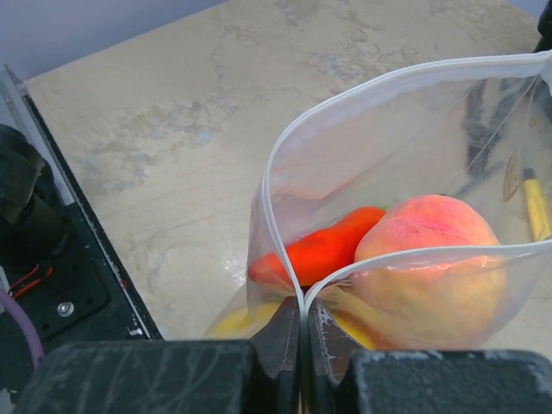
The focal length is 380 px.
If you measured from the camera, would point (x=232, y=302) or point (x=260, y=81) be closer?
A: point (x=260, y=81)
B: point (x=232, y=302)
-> B: point (x=232, y=302)
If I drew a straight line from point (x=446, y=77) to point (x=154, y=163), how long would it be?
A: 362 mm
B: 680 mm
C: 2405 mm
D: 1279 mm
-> A: 362 mm
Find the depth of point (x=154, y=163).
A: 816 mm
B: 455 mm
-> B: 455 mm
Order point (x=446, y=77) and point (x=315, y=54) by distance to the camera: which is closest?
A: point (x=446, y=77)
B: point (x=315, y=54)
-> A: point (x=446, y=77)
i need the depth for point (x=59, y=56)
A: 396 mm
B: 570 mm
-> B: 570 mm
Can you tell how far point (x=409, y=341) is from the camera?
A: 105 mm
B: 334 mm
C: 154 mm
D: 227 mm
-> C: 154 mm
